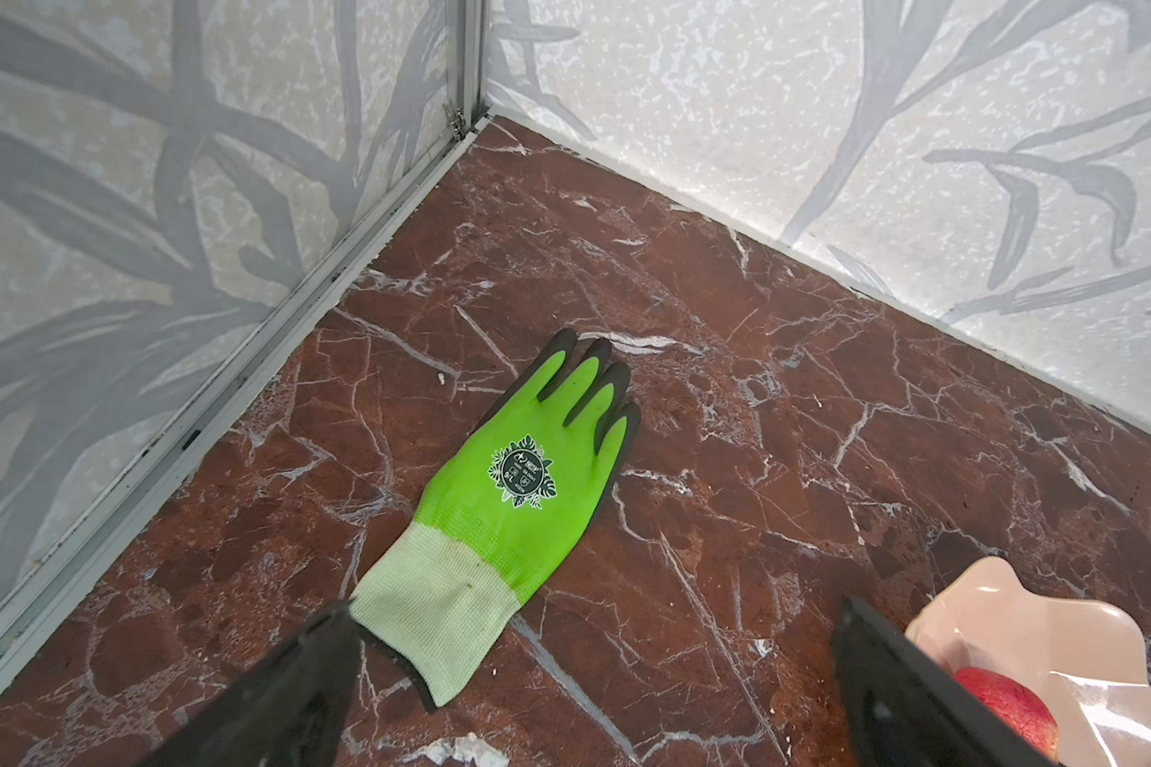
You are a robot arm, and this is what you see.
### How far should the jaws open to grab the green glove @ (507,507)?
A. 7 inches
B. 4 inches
B. 4 inches

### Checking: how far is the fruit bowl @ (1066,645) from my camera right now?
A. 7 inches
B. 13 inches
B. 13 inches

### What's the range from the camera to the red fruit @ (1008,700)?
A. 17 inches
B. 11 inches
B. 11 inches

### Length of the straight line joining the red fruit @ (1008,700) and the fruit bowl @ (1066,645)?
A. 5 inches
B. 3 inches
B. 3 inches

